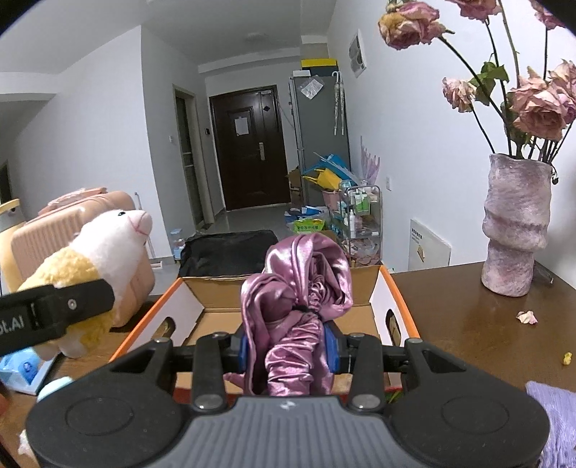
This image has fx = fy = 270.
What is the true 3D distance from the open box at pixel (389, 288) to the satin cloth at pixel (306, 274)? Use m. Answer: 0.238
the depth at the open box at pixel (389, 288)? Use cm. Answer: 33.3
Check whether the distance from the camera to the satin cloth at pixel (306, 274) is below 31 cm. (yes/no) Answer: yes
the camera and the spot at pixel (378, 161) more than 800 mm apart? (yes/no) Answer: yes
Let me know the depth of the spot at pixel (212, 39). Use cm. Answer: 252.3
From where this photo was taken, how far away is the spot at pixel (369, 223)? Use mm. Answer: 1896
